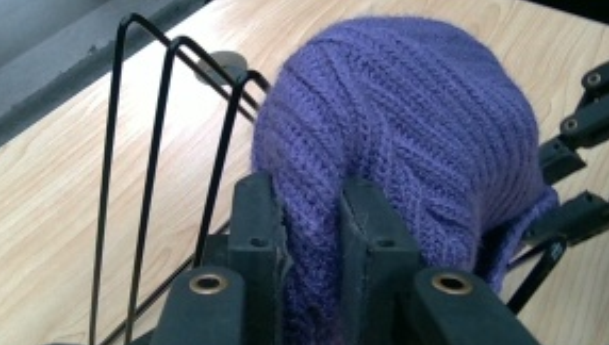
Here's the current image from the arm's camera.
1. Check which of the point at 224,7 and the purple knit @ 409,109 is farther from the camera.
the point at 224,7
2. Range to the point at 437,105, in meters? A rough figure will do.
0.12 m
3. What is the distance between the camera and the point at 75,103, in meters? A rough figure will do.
0.39 m
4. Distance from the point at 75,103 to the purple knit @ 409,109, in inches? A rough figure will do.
14 in
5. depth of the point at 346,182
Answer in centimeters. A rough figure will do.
10 cm
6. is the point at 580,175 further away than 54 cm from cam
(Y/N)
N
